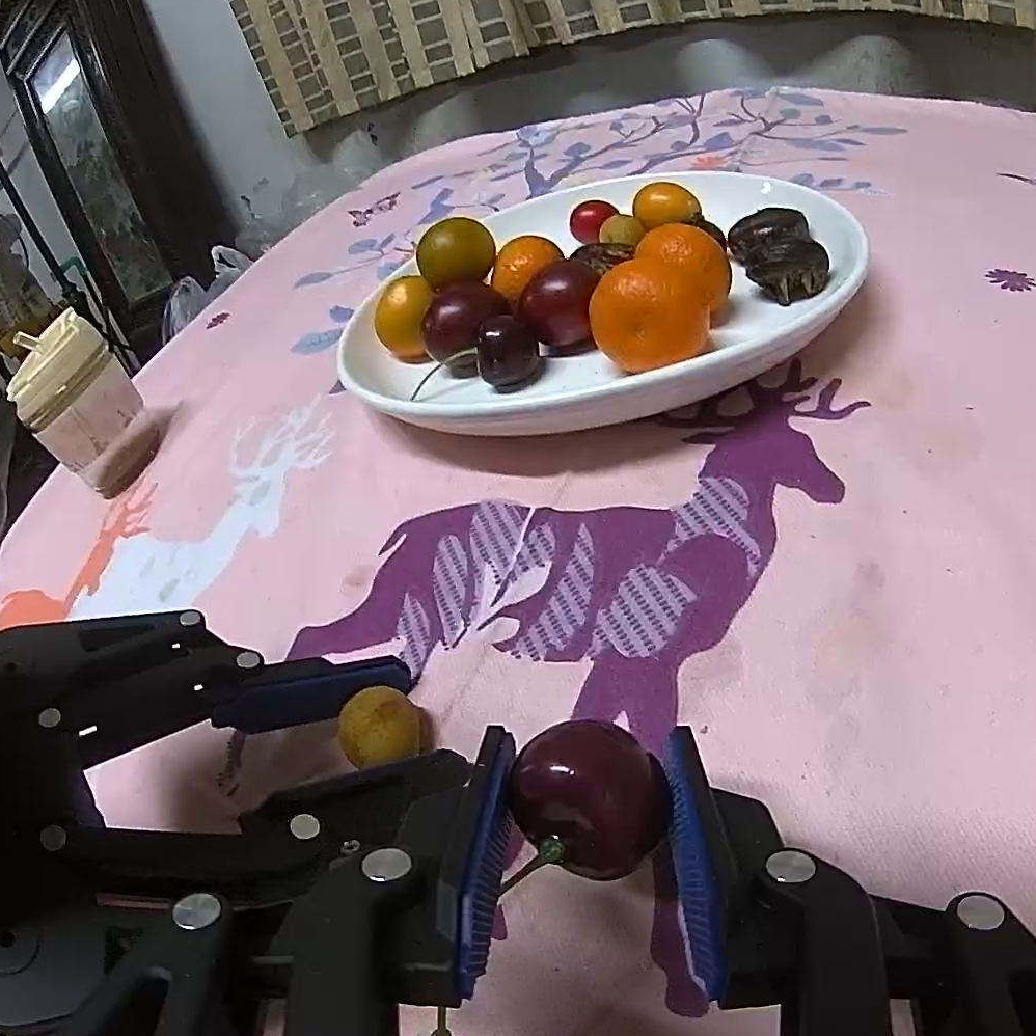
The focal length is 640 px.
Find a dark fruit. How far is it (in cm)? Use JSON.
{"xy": [589, 788], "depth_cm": 10.4}
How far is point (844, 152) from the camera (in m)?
0.38
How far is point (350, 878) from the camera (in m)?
0.07
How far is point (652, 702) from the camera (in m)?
0.17
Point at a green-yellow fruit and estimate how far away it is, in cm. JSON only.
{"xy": [381, 728], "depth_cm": 16.1}
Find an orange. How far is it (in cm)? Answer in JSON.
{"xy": [647, 310], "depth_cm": 21.2}
